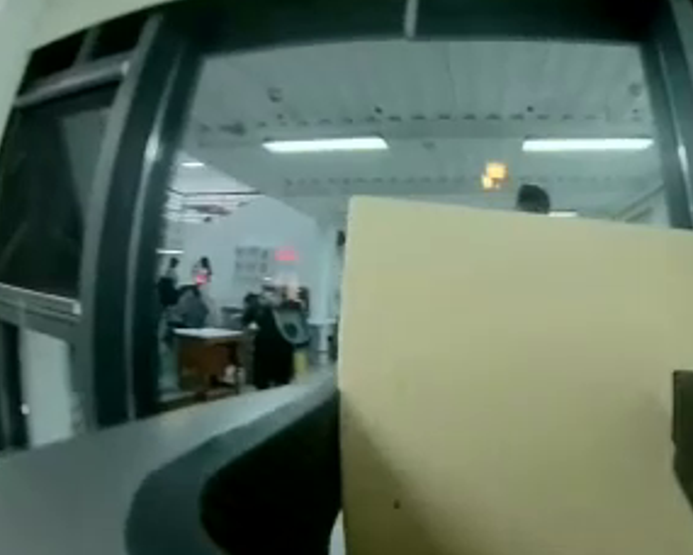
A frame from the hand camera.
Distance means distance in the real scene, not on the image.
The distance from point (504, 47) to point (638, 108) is 151.6 cm.
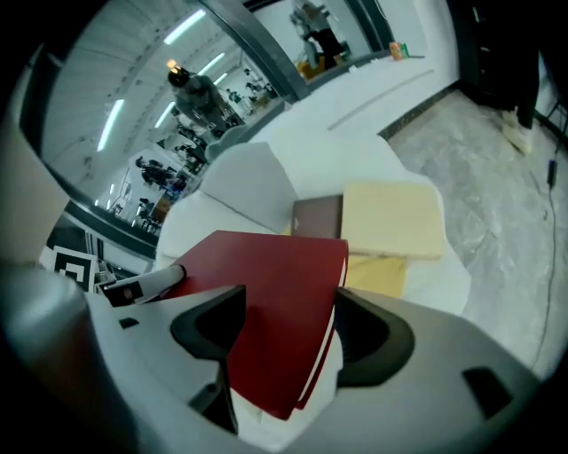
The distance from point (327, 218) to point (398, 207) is 17.4 cm.
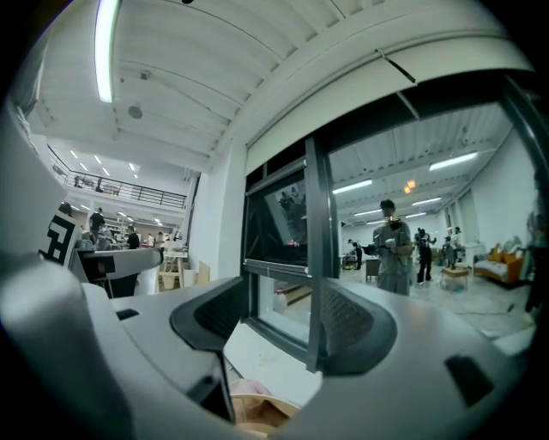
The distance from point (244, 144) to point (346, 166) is 206.6 cm.
